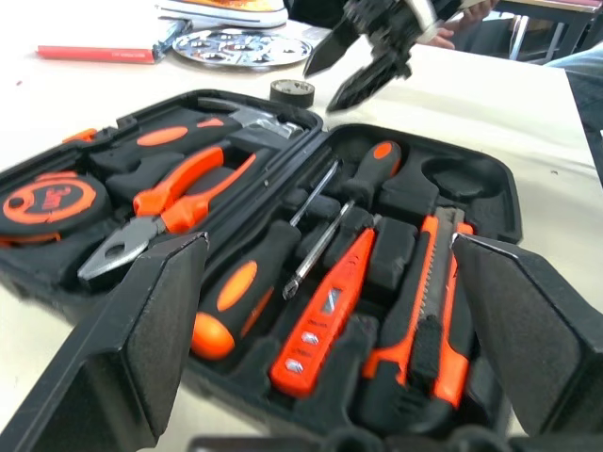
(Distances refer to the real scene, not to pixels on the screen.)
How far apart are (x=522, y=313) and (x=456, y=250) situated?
33 mm

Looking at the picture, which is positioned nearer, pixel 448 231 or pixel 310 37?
pixel 448 231

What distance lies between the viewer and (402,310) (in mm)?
176

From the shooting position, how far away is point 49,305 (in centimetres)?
17.8

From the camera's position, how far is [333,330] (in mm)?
162

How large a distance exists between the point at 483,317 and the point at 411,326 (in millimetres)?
84

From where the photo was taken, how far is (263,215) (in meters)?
0.223

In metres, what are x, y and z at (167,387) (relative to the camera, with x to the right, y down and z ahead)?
(-0.026, 0.031, 0.073)

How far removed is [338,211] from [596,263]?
17.1cm

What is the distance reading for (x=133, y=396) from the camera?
6.2 centimetres

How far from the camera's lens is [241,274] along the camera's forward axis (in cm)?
18.1

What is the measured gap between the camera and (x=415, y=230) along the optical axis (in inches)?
8.62

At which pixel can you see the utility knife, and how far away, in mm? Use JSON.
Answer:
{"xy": [430, 302], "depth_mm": 179}

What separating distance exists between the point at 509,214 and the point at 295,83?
11.85 inches

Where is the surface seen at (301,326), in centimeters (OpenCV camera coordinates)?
(0.0, 4.3, 16.5)

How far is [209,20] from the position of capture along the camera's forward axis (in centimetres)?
63.1

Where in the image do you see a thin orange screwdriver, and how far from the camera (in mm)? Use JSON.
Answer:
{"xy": [325, 311], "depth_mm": 171}

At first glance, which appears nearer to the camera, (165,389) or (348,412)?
(165,389)

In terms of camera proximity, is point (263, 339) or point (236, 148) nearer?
point (263, 339)
